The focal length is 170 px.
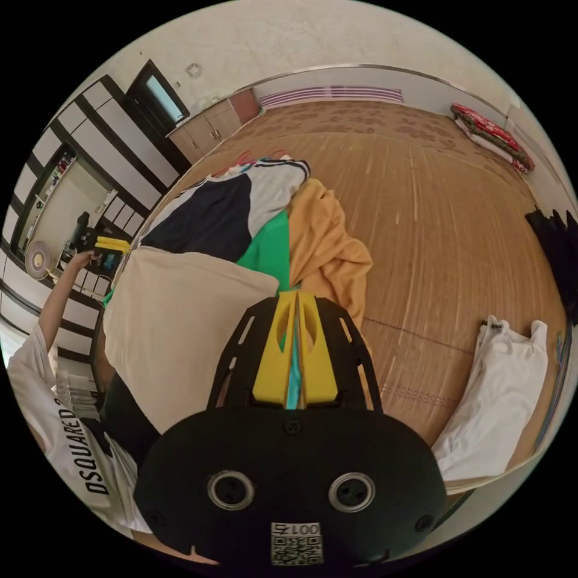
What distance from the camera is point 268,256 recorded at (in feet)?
0.756

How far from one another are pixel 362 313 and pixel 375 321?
0.029m

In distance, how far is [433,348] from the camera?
0.200 meters

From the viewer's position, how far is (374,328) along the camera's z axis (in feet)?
0.779

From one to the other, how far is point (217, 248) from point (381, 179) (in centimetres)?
42.5

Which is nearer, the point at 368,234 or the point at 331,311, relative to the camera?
the point at 331,311

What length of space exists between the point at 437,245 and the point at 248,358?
1.222 feet

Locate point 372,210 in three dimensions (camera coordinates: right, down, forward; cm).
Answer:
(17.7, -18.0, 30.9)

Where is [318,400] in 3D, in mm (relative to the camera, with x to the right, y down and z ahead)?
(11, 41, 58)

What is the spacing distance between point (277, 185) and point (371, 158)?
1.167ft

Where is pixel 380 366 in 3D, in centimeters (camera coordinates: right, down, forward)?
(13.4, 10.6, 21.6)

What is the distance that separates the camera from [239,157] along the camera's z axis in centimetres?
60.3

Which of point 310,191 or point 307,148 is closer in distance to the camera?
point 310,191

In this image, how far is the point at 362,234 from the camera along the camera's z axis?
29.7cm

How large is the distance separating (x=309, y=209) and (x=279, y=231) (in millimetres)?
66

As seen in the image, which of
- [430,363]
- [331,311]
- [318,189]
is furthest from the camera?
[318,189]

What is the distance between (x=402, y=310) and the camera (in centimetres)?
23.3

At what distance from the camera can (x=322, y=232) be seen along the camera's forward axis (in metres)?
0.239

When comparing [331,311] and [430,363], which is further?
[430,363]

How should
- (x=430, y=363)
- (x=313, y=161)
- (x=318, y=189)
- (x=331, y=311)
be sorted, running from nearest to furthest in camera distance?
(x=331, y=311) < (x=430, y=363) < (x=318, y=189) < (x=313, y=161)

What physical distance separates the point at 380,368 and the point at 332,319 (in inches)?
7.53

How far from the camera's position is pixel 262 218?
0.252 m

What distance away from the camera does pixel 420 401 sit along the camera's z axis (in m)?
0.179
